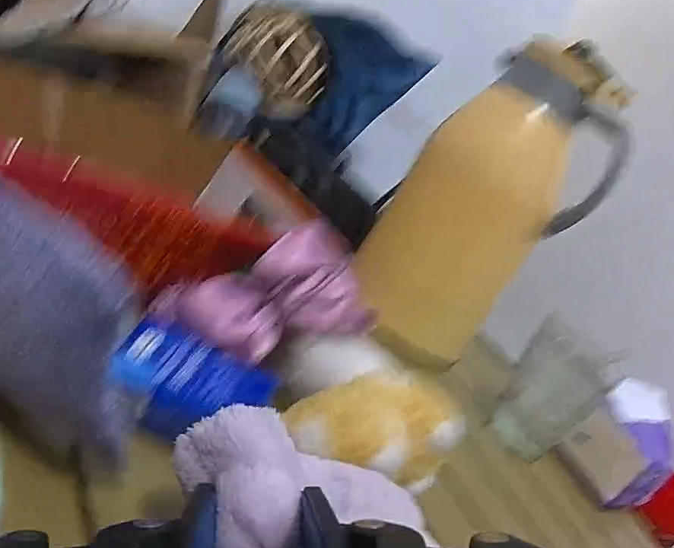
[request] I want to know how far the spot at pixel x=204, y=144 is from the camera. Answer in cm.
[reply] roughly 52.5 centimeters
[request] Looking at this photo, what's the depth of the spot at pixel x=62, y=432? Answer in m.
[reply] roughly 0.176 meters
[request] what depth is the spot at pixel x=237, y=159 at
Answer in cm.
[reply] roughly 52.1 centimeters
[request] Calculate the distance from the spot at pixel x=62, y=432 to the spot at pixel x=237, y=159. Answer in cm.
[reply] roughly 38.2 centimeters
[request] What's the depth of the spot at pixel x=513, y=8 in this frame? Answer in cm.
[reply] roughly 131.5 centimeters
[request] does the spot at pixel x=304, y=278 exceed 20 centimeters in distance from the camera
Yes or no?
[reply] yes
